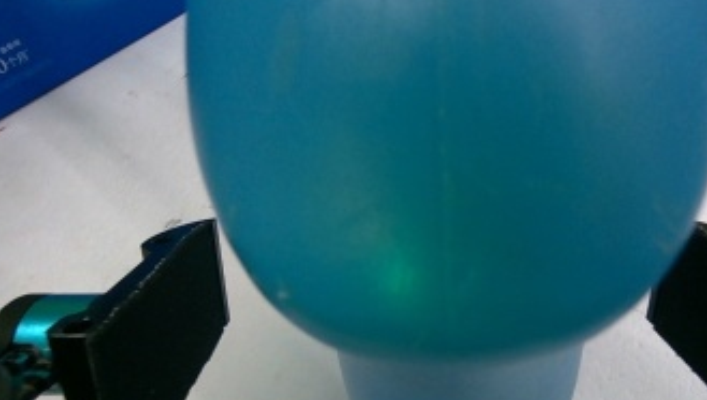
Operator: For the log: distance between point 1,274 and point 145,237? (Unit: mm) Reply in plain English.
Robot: Around 74 mm.
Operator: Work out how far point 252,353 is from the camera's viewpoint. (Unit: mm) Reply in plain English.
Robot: 190 mm, roughly.
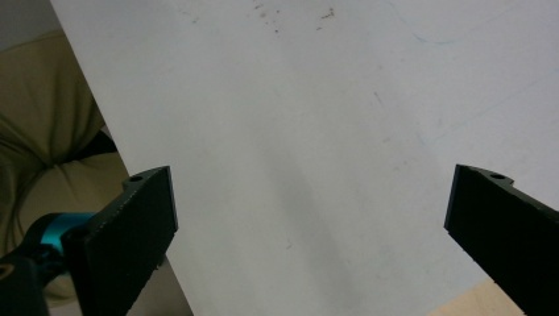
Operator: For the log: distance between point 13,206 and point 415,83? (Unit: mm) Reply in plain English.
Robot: Around 496 mm.
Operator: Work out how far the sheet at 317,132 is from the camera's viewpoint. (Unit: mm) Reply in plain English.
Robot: 266 mm, roughly.
